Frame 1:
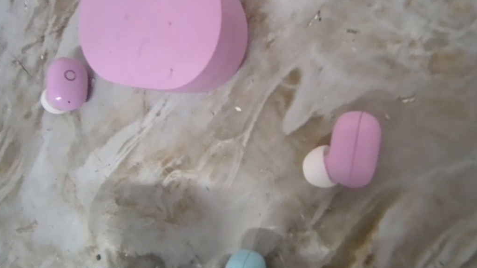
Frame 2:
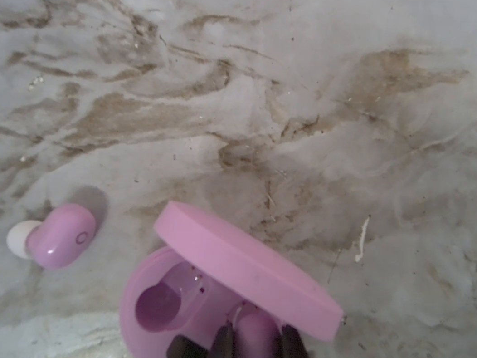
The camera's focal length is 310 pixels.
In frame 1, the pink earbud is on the right.
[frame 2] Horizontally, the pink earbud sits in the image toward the left.
